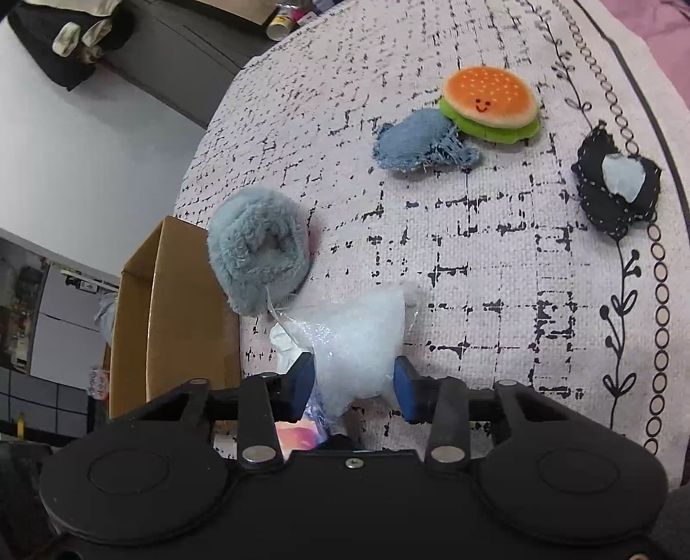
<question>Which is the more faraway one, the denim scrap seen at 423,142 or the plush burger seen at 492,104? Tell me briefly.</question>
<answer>The denim scrap is farther.</answer>
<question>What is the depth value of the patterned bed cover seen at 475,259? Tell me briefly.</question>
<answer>I'd estimate 6.7 inches.</answer>
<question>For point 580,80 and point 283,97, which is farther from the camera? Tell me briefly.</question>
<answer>Point 283,97 is more distant.</answer>
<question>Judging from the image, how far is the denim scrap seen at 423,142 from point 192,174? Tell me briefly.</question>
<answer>About 19.3 inches apart.</answer>
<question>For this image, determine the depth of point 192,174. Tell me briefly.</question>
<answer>Depth: 20.4 inches.</answer>
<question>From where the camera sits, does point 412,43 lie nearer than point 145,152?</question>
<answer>yep</answer>
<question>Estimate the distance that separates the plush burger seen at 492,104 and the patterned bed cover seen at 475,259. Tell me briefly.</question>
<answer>~3.6 inches</answer>
